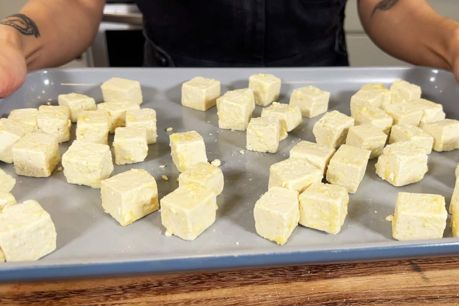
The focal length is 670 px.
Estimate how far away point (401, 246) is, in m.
0.317
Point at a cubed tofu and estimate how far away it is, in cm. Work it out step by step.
Position in the image: (129, 195)
Opposite edges: (101, 204), (157, 188)
Apparent span = sqrt((157 - 101)^2 + (204 - 188)^2) = 58 px
Physical span: about 3.0 cm
Distance from the camera = focal length * physical span / apparent span = 670 * 3.0 / 58 = 34.7 cm
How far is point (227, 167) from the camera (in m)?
0.394
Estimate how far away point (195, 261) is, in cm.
31.2
